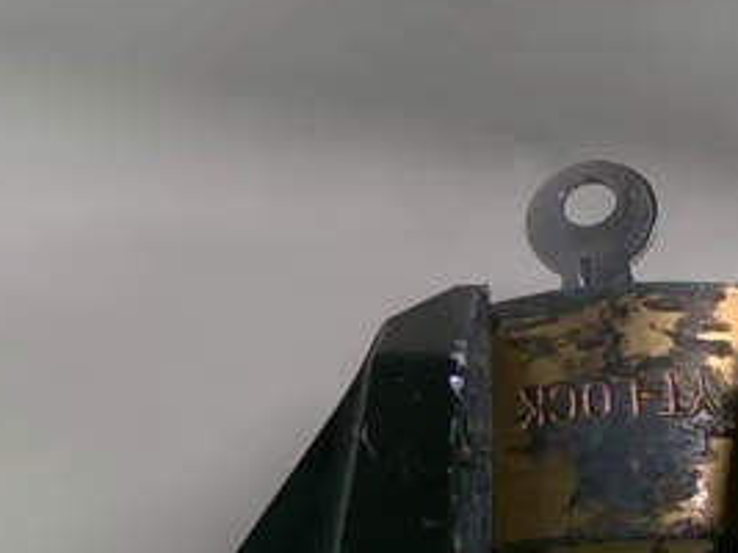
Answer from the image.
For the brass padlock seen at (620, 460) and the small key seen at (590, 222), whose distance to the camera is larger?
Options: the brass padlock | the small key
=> the small key
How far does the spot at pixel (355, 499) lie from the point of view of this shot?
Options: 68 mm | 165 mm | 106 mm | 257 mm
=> 68 mm
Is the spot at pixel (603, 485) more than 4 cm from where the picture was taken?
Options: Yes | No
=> Yes
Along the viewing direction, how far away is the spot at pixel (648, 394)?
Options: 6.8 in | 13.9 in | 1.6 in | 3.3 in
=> 3.3 in
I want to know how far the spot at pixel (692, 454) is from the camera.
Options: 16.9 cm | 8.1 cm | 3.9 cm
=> 8.1 cm
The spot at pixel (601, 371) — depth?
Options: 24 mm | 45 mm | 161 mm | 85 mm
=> 85 mm
